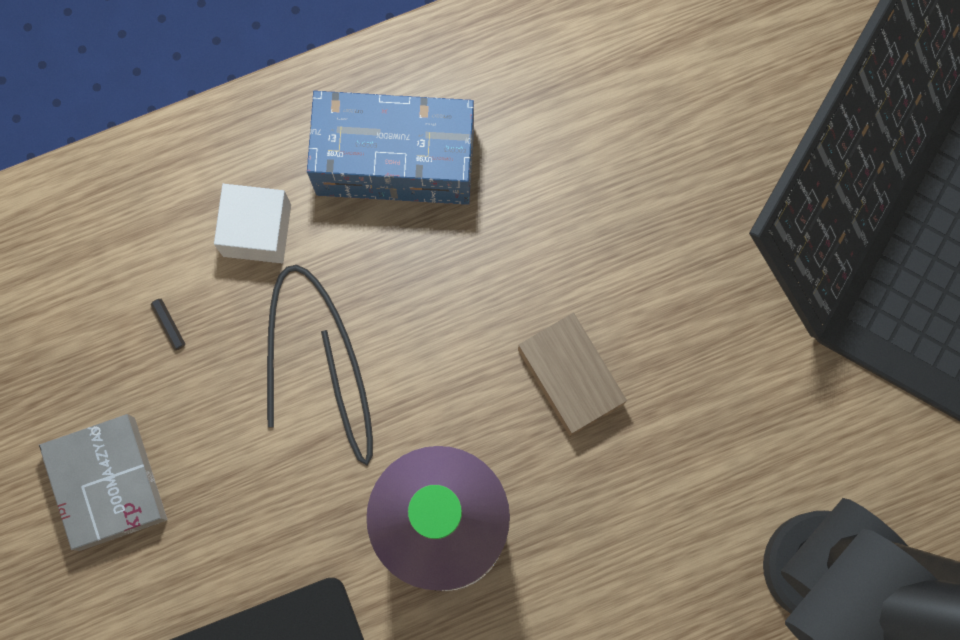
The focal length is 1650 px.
What's the distance to the box at (391, 147) from the camera position? I need it in feet.
4.0 feet
What's the distance to the cube at (252, 223) from the camera position? I need it in feet.
4.0 feet
What's the distance to the bottle at (438, 518) from the camera position? I need it in feet.
3.0 feet
Compared to 0.2 feet, is the bottle at (438, 518) wider? Return a boolean.
True
What does the box at (391, 147) measure across? I need it in feet.
0.4 feet
